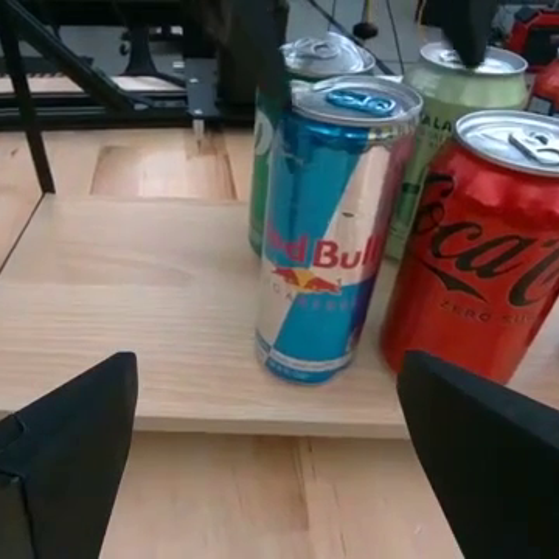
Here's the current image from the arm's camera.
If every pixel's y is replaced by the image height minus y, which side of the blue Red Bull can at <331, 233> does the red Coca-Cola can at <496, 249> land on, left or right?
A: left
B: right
B
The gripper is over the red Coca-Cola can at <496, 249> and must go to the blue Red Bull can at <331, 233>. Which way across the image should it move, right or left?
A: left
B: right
A
